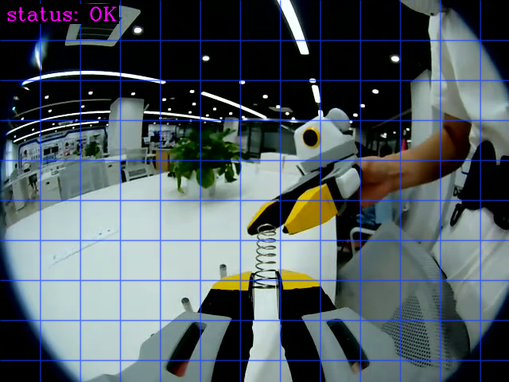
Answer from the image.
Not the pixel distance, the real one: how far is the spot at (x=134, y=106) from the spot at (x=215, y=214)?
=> 597.0 centimetres
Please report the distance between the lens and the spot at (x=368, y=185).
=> 20.5 centimetres
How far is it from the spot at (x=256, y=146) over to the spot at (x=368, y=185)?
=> 562.0 centimetres
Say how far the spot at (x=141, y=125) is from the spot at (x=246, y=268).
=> 627.8 centimetres
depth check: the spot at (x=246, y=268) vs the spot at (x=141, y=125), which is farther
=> The spot at (x=141, y=125)
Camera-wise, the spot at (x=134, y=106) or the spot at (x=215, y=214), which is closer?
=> The spot at (x=215, y=214)
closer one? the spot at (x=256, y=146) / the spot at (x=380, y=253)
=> The spot at (x=380, y=253)
